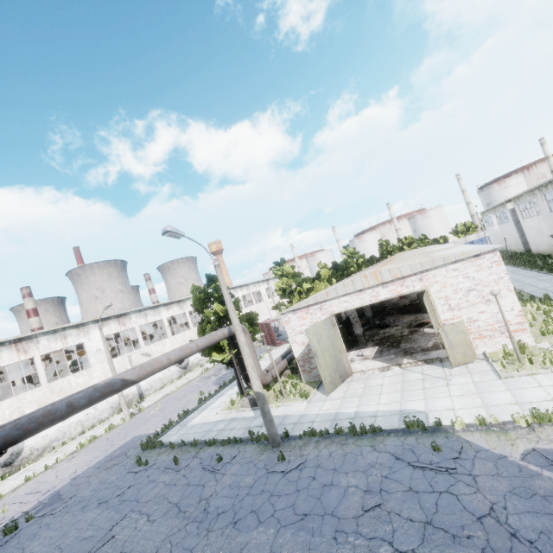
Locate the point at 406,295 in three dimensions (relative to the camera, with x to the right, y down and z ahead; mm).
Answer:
(17049, 2549, 36250)

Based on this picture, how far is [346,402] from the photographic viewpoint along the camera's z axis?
14.1 meters

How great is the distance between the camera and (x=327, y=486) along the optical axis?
8977mm

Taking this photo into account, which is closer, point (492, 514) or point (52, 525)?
point (492, 514)

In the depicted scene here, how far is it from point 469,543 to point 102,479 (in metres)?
17.0

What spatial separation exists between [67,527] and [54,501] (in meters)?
3.72

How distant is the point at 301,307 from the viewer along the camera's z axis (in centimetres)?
1812

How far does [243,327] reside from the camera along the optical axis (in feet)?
59.0

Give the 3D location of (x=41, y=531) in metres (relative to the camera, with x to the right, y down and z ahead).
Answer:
(-10.21, 11.07, 11.99)

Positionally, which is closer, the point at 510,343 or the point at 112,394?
the point at 112,394

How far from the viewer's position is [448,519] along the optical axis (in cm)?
662

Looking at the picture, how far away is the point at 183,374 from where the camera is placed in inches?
1425

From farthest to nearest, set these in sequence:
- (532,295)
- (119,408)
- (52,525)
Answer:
(119,408)
(532,295)
(52,525)

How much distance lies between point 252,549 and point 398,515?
4.07 meters

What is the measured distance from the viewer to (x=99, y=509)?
12.2 meters

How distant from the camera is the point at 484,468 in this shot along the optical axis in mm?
7641

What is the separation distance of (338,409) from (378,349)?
26.0ft

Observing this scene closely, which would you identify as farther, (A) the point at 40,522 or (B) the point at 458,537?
(A) the point at 40,522

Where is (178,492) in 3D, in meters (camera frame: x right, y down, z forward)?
(-4.05, 8.91, 11.43)

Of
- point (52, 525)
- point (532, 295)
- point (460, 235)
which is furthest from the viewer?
point (460, 235)

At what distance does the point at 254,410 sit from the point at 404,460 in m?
10.1

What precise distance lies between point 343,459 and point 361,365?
28.6ft

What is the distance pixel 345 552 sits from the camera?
6684 mm
